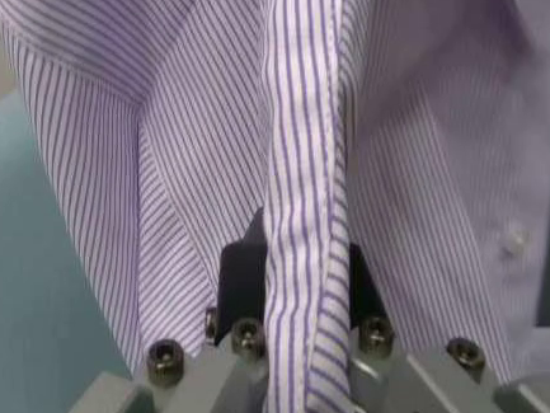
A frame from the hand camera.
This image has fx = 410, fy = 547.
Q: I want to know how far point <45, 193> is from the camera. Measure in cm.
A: I'd estimate 42.5 cm.
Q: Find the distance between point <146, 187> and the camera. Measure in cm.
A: Looks like 16.7 cm.
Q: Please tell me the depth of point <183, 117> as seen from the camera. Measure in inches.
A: I'd estimate 6.3 in.
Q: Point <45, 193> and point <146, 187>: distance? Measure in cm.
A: It comes to 32.3 cm.
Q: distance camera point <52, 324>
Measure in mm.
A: Depth: 431 mm.
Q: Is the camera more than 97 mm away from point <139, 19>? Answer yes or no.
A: yes
